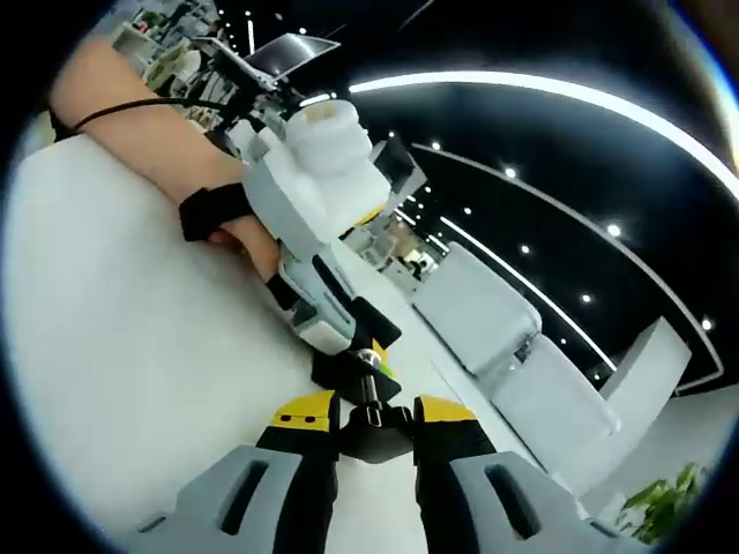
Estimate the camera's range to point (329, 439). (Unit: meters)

0.069

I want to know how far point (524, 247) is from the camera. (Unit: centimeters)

406.6

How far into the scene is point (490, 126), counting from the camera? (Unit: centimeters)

254.0

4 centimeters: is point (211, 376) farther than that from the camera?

yes

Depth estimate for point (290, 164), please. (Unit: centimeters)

10.6

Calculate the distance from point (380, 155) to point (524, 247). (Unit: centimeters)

361.4

